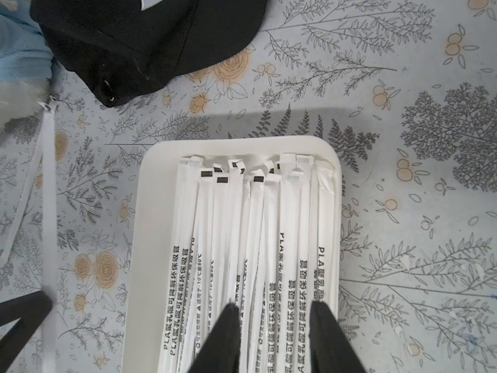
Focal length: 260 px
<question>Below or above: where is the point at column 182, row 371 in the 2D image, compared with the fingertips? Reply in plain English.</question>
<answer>The point at column 182, row 371 appears below the fingertips in the 2D image.</answer>
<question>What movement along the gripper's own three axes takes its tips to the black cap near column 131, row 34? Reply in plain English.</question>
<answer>To get to the black cap: 139 millimetres left, 82 millimetres up and 214 millimetres forward.</answer>
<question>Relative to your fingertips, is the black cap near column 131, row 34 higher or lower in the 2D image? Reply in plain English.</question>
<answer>In the 2D image, the black cap near column 131, row 34 appears higher than the fingertips.</answer>
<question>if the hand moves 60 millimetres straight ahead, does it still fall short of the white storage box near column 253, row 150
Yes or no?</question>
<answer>yes</answer>
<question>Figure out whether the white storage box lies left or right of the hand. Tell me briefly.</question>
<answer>Left!</answer>
